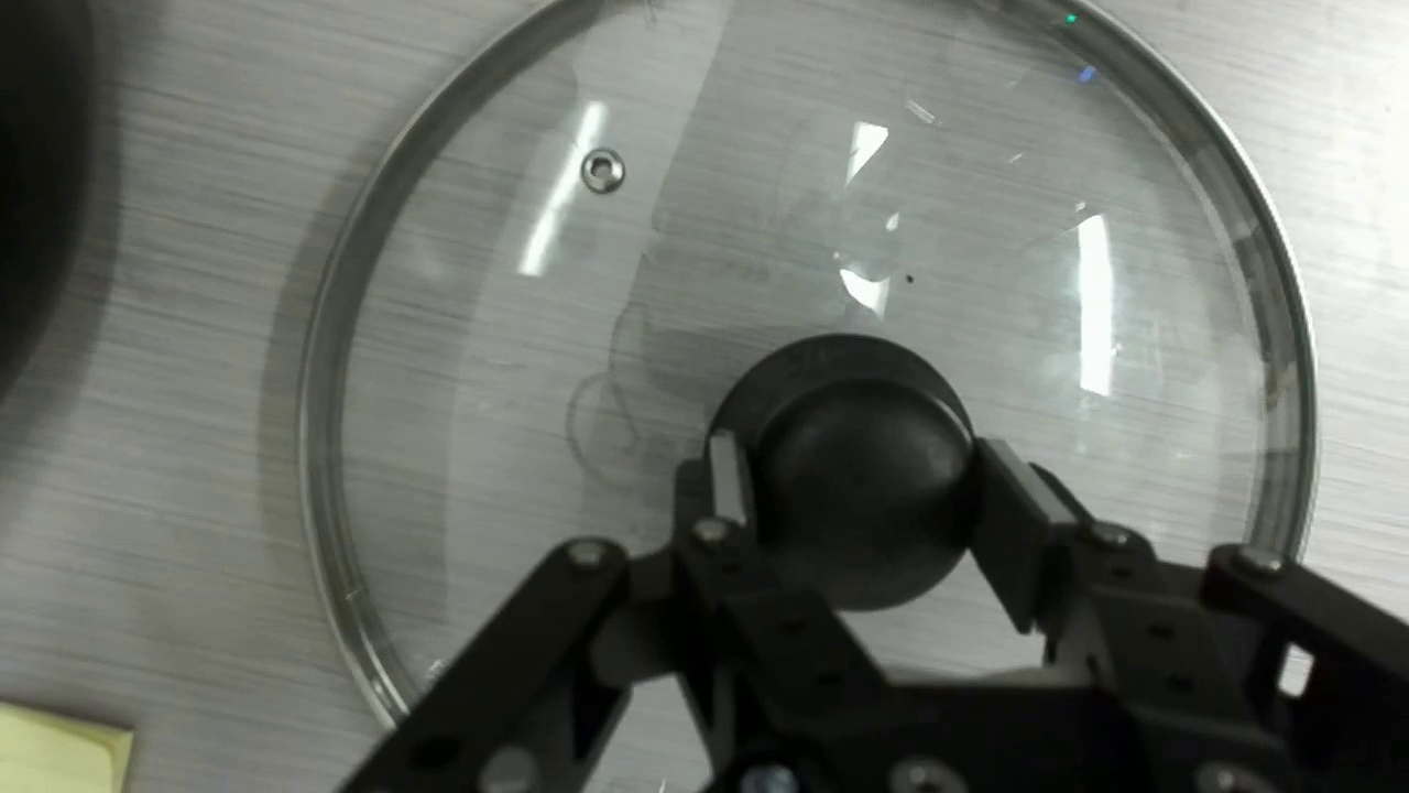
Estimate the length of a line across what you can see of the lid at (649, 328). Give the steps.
True size ≈ 24.8 cm
Opposite edges: (302, 392), (1273, 213)
Size in pixels = √((1273 − 302)² + (392 − 213)²) = 987 px
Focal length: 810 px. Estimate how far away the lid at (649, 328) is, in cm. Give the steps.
Distance from the camera = focal length × true size / size in pixels = 810 × 24.8 / 987 = 20.4 cm
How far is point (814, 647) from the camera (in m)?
0.09
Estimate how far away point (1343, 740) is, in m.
0.10
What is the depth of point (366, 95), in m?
0.20
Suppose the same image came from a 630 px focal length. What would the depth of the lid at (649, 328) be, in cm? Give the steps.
Distance from the camera = focal length × true size / size in pixels = 630 × 24.8 / 987 = 15.8 cm
